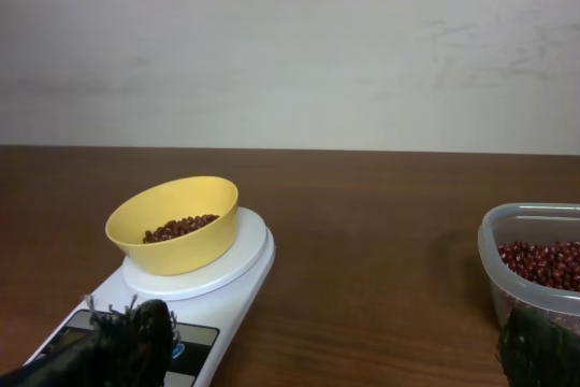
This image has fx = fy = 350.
Measured against the scale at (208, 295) and the bowl at (191, 197), the gripper tips sit closer to the scale.
